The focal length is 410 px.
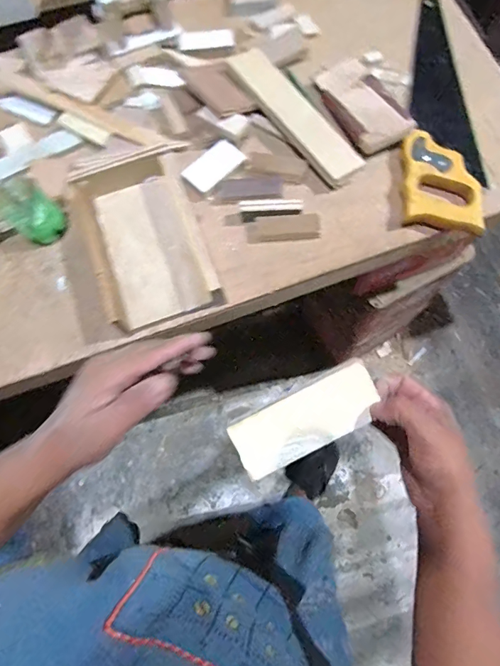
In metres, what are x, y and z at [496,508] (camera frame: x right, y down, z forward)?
(0.697, 0.498, 1.171)

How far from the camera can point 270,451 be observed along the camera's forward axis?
1.167 ft

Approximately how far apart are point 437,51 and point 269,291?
44.6 centimetres

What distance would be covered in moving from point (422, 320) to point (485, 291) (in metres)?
0.256

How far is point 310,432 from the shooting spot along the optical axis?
1.172 ft

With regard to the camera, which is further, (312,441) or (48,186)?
(48,186)

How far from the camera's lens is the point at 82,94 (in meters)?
0.587

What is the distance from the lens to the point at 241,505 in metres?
1.159

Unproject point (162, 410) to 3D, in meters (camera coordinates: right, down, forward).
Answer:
(-0.260, 0.230, 1.223)

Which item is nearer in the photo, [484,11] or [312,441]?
[312,441]

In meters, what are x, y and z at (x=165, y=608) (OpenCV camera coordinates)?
(-0.056, 0.182, 0.274)

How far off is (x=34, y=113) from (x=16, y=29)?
0.157 metres

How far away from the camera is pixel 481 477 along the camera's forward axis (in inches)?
45.69

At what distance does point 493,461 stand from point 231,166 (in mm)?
1123

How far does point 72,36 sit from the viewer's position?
2.040 feet

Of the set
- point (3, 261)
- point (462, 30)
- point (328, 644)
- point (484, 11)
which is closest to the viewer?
point (328, 644)

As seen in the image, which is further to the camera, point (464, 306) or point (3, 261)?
point (464, 306)

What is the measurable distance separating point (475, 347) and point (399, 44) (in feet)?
3.183

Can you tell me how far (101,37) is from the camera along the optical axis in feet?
2.011

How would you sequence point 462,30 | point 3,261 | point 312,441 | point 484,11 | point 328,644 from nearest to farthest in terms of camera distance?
point 312,441 < point 328,644 < point 3,261 < point 462,30 < point 484,11

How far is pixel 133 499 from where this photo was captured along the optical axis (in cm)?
117.4

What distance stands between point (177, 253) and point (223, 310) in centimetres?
9.3

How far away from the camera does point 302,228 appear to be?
0.521 metres
